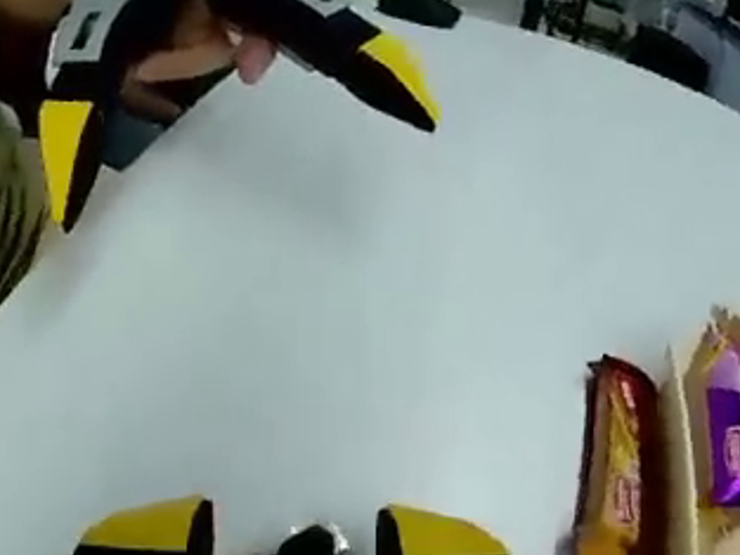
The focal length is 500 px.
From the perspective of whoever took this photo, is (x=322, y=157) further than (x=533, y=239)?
Yes

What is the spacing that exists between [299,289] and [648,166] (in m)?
0.30

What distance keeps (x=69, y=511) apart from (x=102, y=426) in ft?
0.11

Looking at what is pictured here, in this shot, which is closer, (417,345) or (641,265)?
(417,345)

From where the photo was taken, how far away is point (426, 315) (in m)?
0.20

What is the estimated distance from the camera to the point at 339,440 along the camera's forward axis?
0.522ft

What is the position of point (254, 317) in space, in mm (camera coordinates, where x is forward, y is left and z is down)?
(191, 45, 16)

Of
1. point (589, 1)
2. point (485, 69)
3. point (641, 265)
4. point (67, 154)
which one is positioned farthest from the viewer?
point (589, 1)

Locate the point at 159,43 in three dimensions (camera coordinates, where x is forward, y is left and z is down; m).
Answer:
(0.224, 0.106, -0.125)

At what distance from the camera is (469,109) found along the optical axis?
355 millimetres

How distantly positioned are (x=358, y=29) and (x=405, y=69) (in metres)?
0.03

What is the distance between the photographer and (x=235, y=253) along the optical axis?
214 millimetres

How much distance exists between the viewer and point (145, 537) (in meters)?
0.08

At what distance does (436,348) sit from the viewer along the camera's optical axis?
0.19m

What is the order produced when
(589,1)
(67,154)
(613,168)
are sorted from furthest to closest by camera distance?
(589,1)
(613,168)
(67,154)

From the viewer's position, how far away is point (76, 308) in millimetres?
180

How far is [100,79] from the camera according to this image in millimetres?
159

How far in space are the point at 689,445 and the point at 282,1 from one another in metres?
0.24

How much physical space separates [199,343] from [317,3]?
0.15 metres

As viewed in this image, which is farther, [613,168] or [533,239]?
[613,168]

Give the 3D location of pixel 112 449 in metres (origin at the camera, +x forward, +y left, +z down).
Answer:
(0.141, 0.083, 0.058)

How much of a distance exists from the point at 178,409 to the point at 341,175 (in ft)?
0.52

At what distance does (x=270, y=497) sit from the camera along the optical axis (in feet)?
0.46
